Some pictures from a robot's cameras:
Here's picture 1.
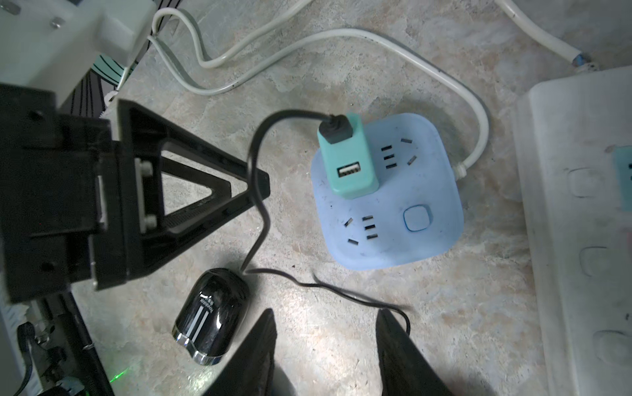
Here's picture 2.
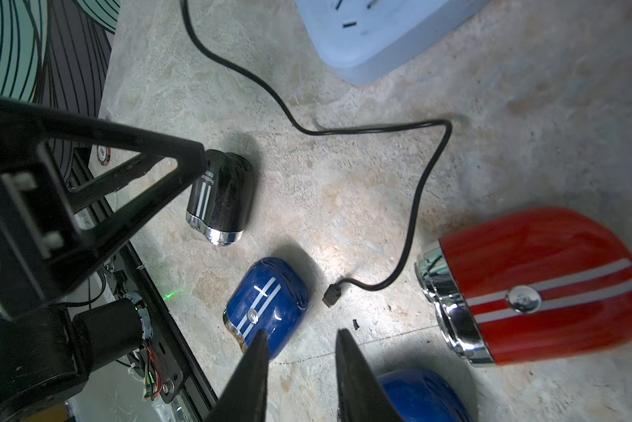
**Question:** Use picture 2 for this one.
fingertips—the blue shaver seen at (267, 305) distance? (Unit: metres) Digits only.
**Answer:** 0.077

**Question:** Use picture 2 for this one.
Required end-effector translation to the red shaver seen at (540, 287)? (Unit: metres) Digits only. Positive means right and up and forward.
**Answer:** 0.091, 0.022, 0.006

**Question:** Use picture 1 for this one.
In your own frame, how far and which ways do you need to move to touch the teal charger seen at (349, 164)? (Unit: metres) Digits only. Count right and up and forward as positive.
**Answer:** 0.014, 0.049, 0.051

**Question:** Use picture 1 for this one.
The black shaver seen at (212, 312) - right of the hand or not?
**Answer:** no

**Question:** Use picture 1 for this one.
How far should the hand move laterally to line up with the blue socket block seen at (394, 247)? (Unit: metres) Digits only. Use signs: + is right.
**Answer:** 0.048

